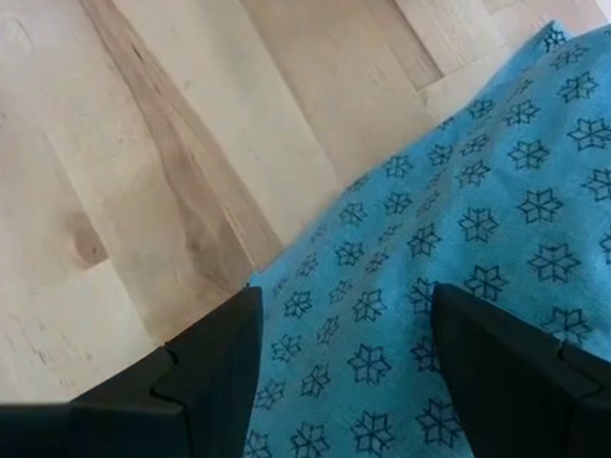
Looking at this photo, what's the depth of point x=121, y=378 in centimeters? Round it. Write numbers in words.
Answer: Seven centimetres
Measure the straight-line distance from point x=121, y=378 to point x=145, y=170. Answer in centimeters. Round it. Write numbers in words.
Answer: Twelve centimetres
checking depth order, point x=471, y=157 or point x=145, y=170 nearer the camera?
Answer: Point x=471, y=157
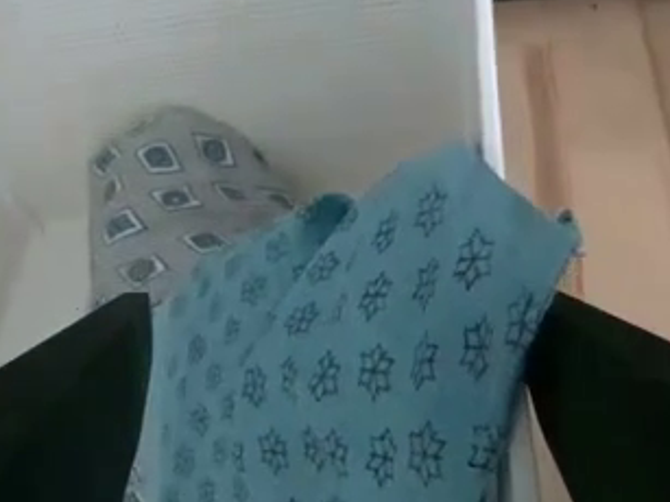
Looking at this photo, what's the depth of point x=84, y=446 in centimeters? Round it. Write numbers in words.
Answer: Eight centimetres
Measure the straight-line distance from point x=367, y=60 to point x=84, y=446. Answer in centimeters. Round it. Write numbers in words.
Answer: Twenty-five centimetres
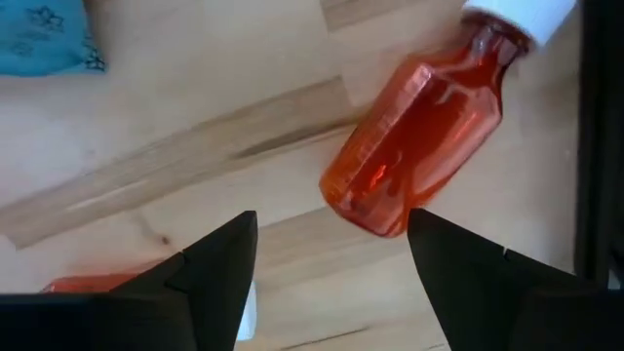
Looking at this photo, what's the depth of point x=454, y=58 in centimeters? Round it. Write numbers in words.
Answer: Eleven centimetres
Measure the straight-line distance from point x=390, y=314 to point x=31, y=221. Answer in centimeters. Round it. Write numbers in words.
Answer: Twenty centimetres
